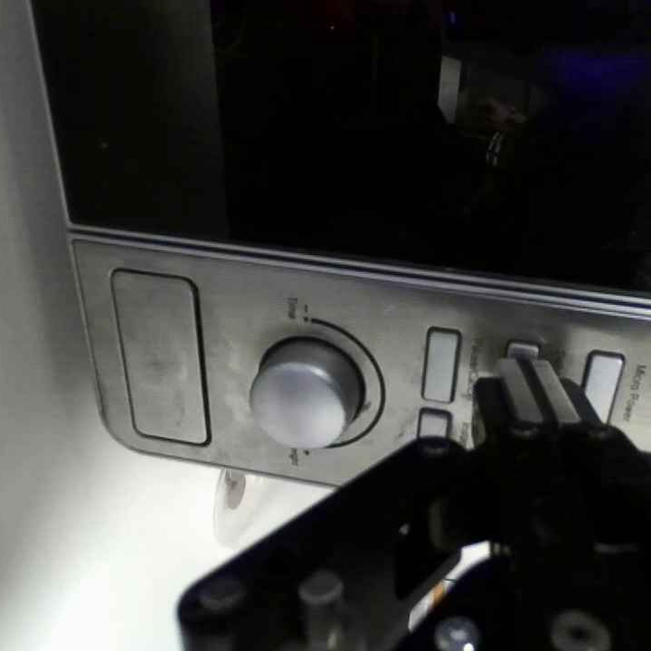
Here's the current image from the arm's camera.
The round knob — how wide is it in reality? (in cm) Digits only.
3.0
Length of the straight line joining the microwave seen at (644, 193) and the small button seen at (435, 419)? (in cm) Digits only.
8.6
